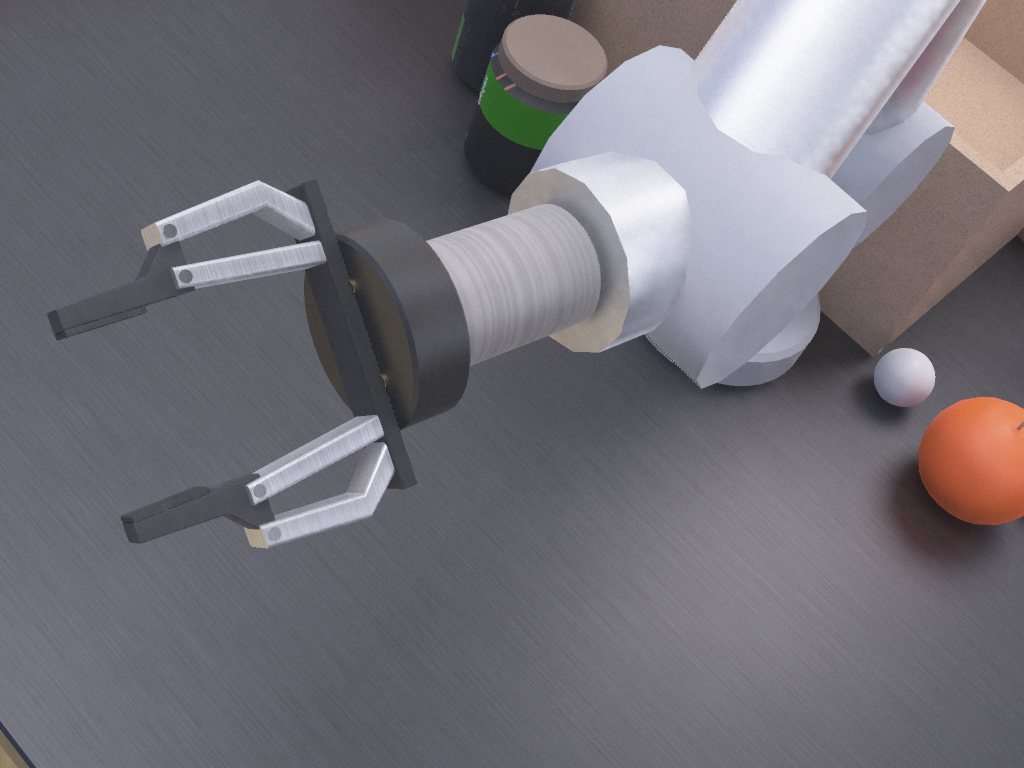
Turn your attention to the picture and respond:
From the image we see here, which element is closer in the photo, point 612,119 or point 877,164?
point 612,119

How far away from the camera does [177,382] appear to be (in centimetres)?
74.4

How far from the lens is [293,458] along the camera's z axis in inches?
16.93

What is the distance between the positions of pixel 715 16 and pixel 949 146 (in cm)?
18.1

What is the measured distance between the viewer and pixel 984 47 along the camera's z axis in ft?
3.783

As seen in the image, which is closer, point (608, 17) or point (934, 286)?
point (934, 286)

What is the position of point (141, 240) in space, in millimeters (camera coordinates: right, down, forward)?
(-229, -89, 795)

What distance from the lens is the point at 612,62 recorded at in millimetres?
943

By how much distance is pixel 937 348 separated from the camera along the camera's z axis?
0.924 meters

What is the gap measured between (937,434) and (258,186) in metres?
0.528

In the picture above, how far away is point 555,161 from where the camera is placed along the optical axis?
0.516 metres

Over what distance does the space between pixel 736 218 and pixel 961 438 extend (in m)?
0.374

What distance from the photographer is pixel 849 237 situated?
52.7cm

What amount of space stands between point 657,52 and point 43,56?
512mm

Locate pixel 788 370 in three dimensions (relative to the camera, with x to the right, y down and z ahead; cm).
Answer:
(18.8, -0.9, 87.4)

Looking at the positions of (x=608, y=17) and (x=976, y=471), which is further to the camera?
(x=608, y=17)

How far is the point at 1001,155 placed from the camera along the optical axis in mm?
1074

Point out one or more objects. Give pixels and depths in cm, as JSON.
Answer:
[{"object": "jar", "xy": [529, 95], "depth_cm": 83.0}]
